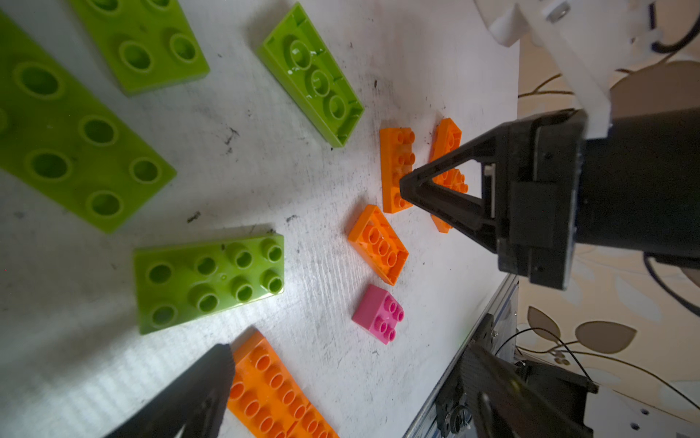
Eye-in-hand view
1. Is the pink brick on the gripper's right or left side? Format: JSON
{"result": "right"}
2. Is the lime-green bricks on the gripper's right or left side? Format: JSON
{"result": "left"}
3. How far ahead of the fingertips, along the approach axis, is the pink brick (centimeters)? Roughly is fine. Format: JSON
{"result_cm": 7}
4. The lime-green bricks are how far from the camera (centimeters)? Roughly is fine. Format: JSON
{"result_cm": 11}
